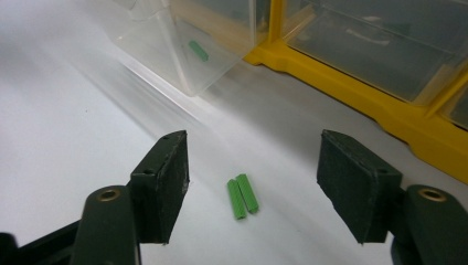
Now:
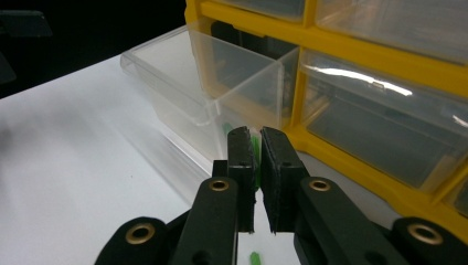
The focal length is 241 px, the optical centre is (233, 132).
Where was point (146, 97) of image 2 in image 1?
[100, 23]
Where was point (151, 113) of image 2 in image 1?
[107, 40]
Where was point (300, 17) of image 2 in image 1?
out of view
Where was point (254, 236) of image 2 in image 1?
[227, 166]
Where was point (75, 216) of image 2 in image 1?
[22, 158]
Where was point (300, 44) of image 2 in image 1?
out of view
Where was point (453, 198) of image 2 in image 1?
[450, 108]
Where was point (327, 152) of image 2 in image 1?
[310, 69]
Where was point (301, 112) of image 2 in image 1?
[281, 21]
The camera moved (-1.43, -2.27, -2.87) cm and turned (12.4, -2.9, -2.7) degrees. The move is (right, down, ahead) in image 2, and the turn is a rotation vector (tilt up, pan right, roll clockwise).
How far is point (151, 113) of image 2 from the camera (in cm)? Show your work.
Same point in image 1: (107, 40)
Lens distortion: small
With the camera's turn undone = (107, 40) rotated by (-12.4, 2.9, 2.7) degrees = (132, 92)
Parallax in y = 92 − 113 = -21 px
Pixels from centre = 92 − 132 = -40 px
Depth = (focal length × move down − pixels from centre × move ahead) / parallax = (241 × (-2.27) − (-40) × (-2.87)) / (-21) = (-547.07 − 114.8) / (-21) = -661.87 / (-21) = 31.5 cm
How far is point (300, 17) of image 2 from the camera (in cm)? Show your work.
Same point in image 1: out of view, so can't triangulate
Depth by eye ≈ 17.2 cm
